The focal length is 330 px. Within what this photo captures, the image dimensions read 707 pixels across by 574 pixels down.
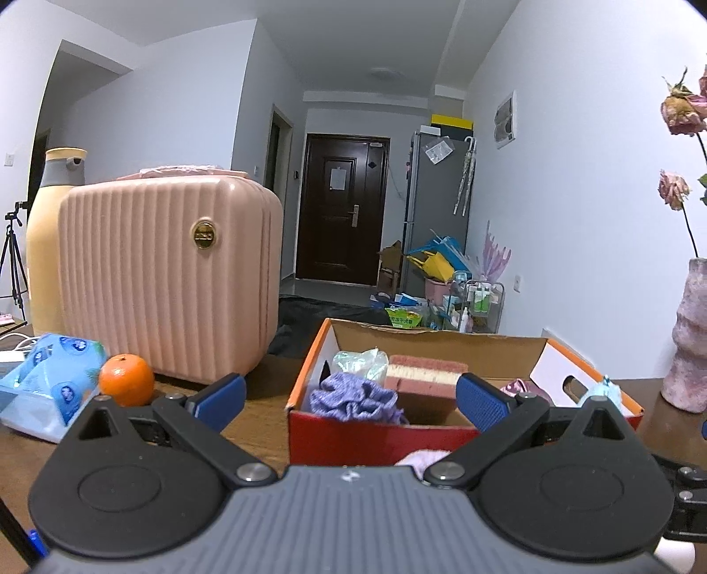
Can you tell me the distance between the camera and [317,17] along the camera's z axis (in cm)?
205.9

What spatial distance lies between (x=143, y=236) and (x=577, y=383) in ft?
1.73

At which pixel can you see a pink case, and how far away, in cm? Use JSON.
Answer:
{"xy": [168, 278], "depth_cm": 30.6}

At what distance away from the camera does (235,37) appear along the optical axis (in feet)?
6.78

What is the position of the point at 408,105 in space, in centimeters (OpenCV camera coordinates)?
(75.2, -254.5, 387.6)

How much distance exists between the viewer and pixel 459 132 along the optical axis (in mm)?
2633

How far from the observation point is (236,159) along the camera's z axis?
241.2 cm

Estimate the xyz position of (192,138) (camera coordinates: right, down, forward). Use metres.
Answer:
(-1.316, -1.299, 2.286)

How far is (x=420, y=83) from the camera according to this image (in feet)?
10.91

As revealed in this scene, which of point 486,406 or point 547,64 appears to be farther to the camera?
point 547,64

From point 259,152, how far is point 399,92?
2128mm

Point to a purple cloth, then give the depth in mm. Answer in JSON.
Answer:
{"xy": [358, 398], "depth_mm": 206}

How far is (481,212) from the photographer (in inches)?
93.94

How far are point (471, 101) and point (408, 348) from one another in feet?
10.39

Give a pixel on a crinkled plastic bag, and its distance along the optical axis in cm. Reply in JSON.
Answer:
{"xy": [360, 363], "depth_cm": 34.8}

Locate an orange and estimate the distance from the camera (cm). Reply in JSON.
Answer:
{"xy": [126, 385], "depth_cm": 26.1}

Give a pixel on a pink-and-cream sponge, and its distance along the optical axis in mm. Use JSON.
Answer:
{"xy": [427, 375], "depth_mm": 265}

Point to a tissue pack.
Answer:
(44, 384)

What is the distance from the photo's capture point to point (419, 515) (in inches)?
1.85

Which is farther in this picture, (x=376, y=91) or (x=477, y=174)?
(x=376, y=91)

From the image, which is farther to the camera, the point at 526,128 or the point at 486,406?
the point at 526,128

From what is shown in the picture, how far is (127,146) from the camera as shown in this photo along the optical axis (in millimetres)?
2312

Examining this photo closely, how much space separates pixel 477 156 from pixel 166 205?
9.153 feet
